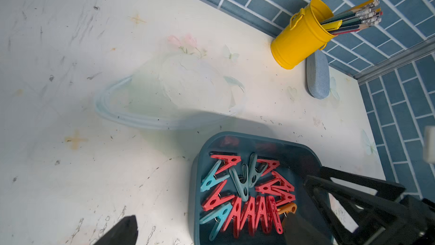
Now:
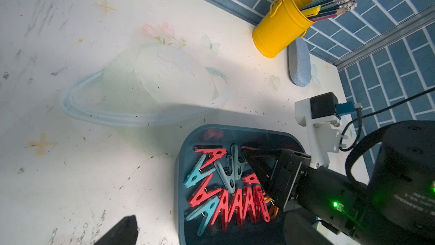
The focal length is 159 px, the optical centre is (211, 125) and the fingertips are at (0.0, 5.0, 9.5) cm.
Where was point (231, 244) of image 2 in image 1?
out of view
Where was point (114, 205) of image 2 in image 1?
[134, 202]
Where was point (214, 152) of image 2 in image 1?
[229, 158]
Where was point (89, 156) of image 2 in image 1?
[115, 154]
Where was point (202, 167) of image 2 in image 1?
[217, 173]
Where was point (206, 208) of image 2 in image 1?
[219, 213]
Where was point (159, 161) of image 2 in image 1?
[177, 164]
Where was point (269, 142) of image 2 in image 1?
[284, 153]
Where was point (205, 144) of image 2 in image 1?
[220, 150]
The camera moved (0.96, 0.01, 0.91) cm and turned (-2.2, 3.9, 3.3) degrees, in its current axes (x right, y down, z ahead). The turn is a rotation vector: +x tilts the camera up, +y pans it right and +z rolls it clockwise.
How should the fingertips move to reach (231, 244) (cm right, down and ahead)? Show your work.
Same point in image 1: out of view, so can't triangulate
Estimated depth ≈ 23.1 cm
Right of the camera ≈ 3.0 cm
Down from the camera ≈ 16.2 cm
From the fingertips = (right, down, depth) - fingertips = (3.0, 16.2, 23.1) - (0.0, 5.0, 9.5) = (3.0, 11.2, 13.6) cm
Between the fingers? no
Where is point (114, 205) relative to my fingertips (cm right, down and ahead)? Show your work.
Same point in image 1: (134, 202)
Lens distortion: small
Corrected for the turn = (134, 202) rotated by (2.2, -3.9, -3.3) degrees = (126, 202)
Parallax in x = 126 - 114 = 12 px
Pixels from centre = 126 - 211 = -85 px
Depth = (focal length * move right - pixels from centre * move ahead) / parallax = (159 * 0.96 - (-85) * 0.91) / 12 = (152.64 - (-77.35)) / 12 = 229.99 / 12 = 19.2 cm
Right of the camera ≈ -11.6 cm
Down from the camera ≈ 9.0 cm
From the fingertips = (right, down, depth) - fingertips = (-11.6, 9.0, 19.2) - (0.0, 5.0, 9.5) = (-11.6, 4.0, 9.7) cm
Between the fingers? no
